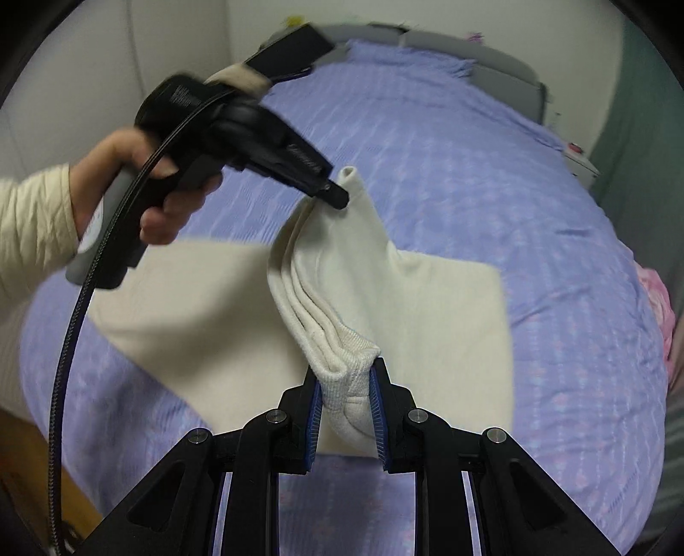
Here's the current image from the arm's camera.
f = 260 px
Prompt: Where along the depth axis is point (230, 299), counting from the camera? (in m)
Response: 0.310 metres.

Prompt: Of point (497, 353) and point (175, 232), which lies nearer to the camera?
Response: Point (175, 232).

Prompt: Say the depth of point (407, 343). (in m)
Response: 0.284 metres.

Prompt: What depth would a depth sensor at the camera report for point (448, 258)? (in m)
Response: 0.357 metres.

